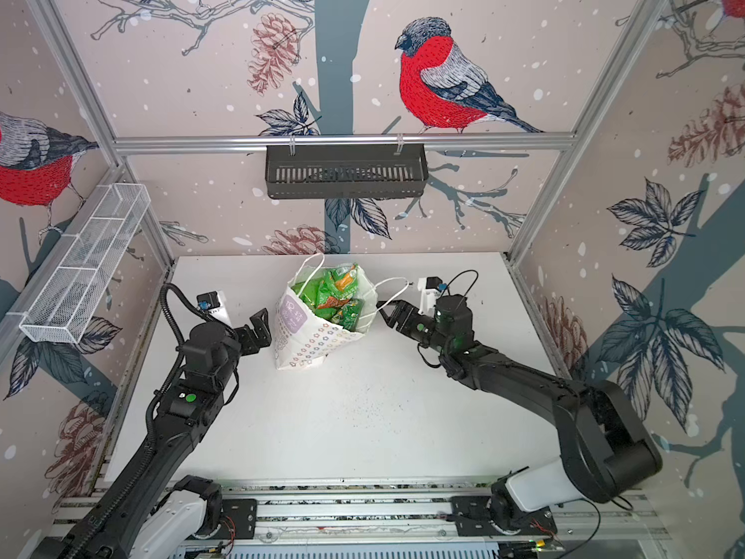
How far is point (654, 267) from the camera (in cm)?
72.0
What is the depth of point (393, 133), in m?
0.943
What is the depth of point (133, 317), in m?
1.134
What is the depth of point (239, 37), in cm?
79.4
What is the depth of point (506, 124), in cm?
93.1
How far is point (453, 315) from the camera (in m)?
0.671
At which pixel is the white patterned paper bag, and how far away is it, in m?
(320, 308), 0.875 m
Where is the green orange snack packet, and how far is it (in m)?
(341, 284), 0.883 m
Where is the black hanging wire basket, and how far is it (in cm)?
(317, 172), 107.6 cm
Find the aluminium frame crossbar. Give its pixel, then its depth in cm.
(126, 143), 93.5 cm
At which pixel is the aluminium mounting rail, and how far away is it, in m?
(72, 515), 0.771 m
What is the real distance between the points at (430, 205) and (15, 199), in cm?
101.5
